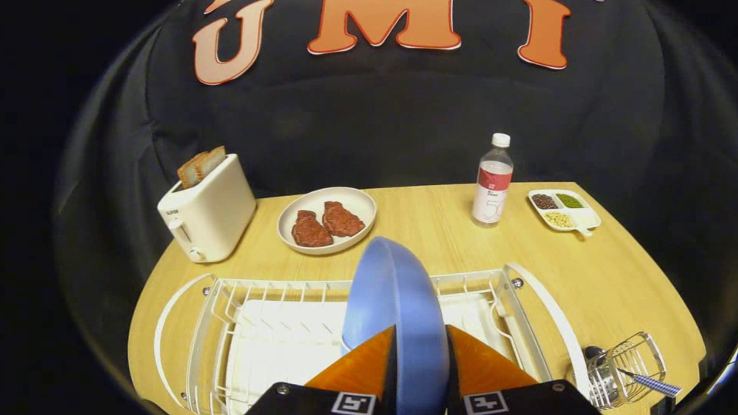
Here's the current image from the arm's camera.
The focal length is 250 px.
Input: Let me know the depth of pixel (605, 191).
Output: 564 millimeters
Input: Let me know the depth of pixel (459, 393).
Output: 62 millimeters
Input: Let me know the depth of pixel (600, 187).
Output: 567 millimeters
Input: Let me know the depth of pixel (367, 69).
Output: 489 millimeters
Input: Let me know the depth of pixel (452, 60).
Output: 451 millimeters
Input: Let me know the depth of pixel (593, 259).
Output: 312 millimeters
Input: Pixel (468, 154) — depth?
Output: 593 millimeters
